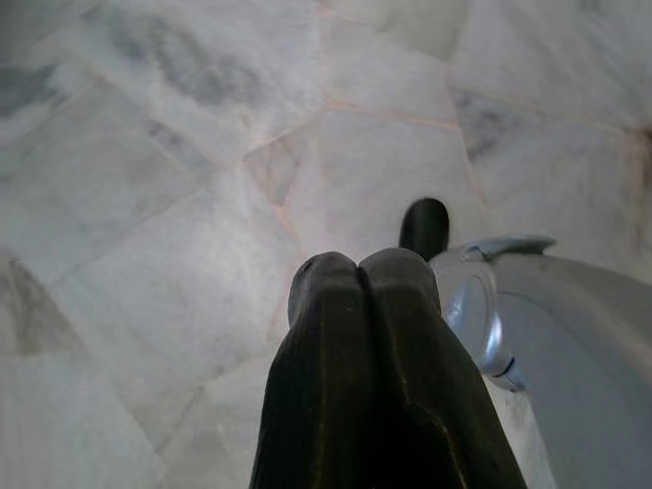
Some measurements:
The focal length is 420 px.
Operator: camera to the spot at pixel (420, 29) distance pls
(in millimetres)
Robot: Its depth is about 606 millimetres.
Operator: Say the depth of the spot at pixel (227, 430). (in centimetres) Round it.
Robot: About 69 centimetres from the camera.
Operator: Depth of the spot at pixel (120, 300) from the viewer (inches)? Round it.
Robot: 27 inches.
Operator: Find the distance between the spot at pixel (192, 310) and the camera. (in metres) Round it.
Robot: It's roughly 0.67 metres from the lens.
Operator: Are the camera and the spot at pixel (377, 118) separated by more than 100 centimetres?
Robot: No
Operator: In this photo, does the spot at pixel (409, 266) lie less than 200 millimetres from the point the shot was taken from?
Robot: Yes
